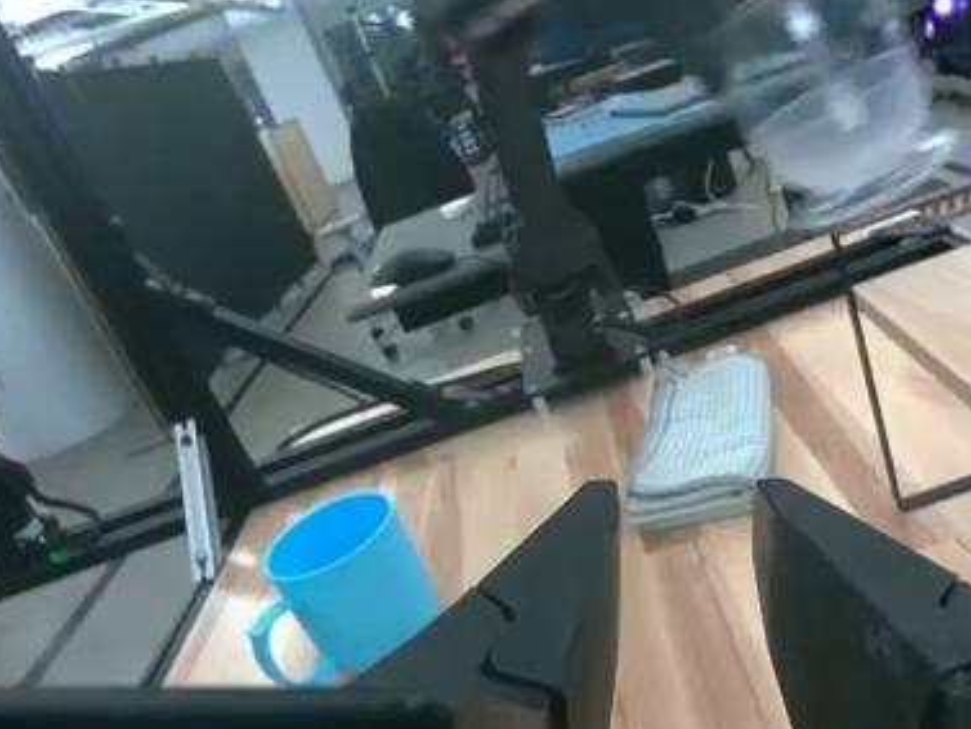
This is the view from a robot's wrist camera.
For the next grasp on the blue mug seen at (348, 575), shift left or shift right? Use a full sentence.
With respect to the fingers, the blue mug seen at (348, 575) is located on the left.

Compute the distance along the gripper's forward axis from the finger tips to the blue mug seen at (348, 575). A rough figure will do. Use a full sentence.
To be level with the blue mug seen at (348, 575), the gripper must still advance 0.32 metres.

